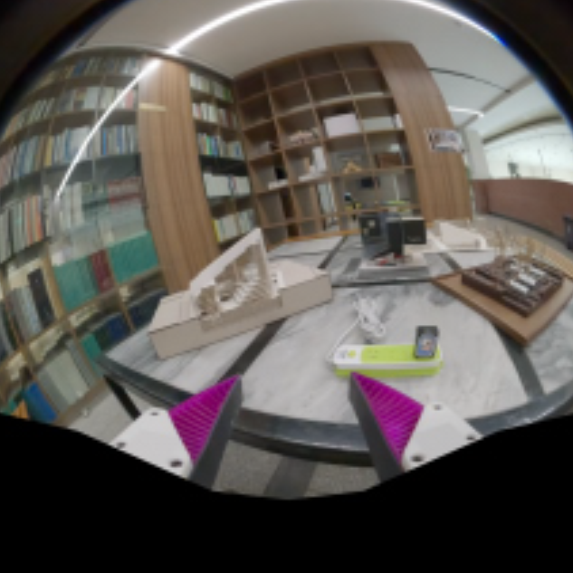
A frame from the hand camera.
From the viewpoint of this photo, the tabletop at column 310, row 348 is 50.6 cm away.
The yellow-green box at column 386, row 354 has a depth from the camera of 38.2 cm.
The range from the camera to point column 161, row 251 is 173.1 cm.
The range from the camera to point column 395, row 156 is 259.7 cm.
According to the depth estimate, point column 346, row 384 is 37.6 cm from the camera.
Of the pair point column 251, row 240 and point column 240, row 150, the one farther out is point column 240, row 150.
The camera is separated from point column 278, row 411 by 34.8 cm.
